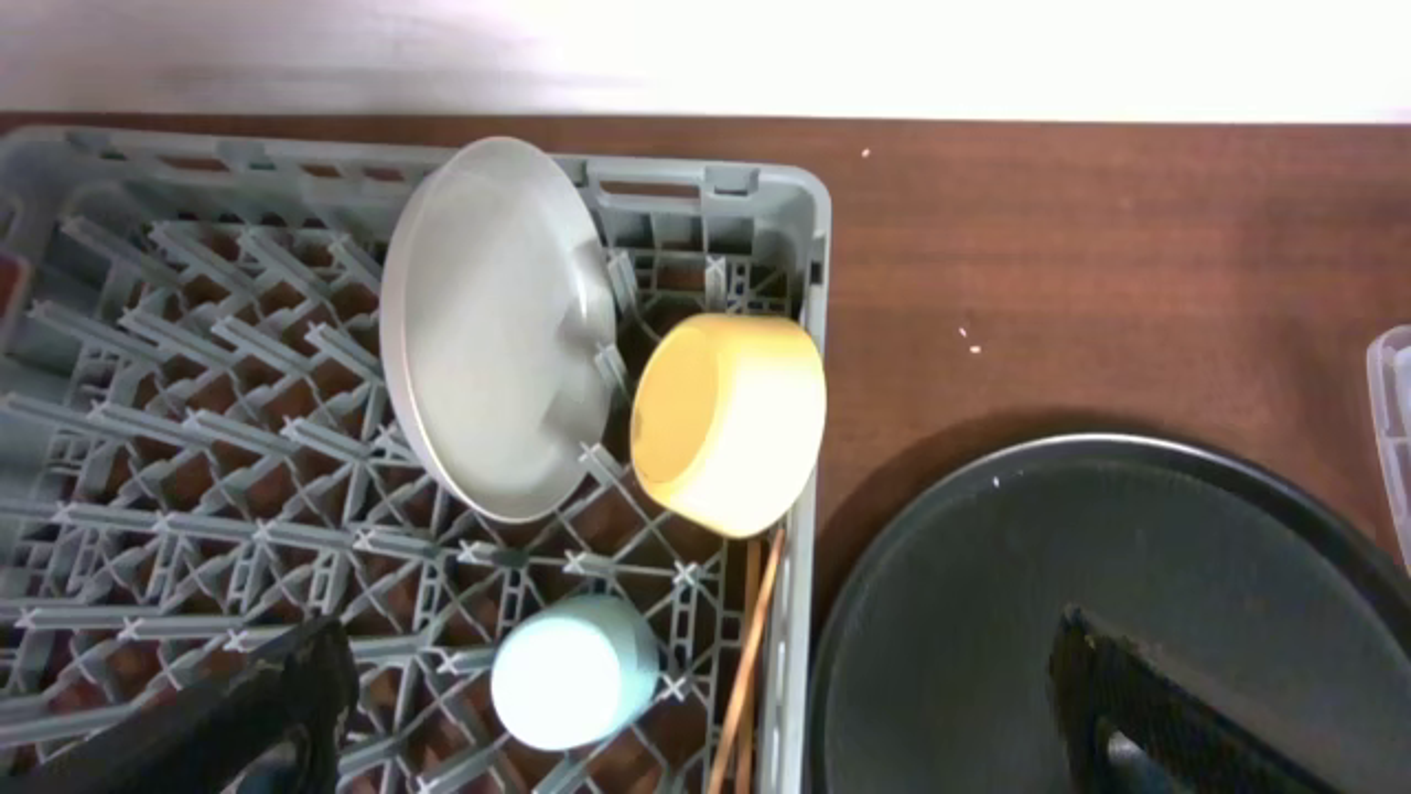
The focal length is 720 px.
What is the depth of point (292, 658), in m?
0.082
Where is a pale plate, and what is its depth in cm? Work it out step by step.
Location: (497, 331)
Edges: (489, 516), (517, 140)
Size in pixels = √((517 − 489)² + (516 − 140)²) = 377 px
Physical size ≈ 18.2 cm
Distance = focal length × physical size ÷ size in pixels = 720 × 18.2 ÷ 377 = 34.8 cm
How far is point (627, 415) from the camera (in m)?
0.441
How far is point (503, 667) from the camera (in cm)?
31.3
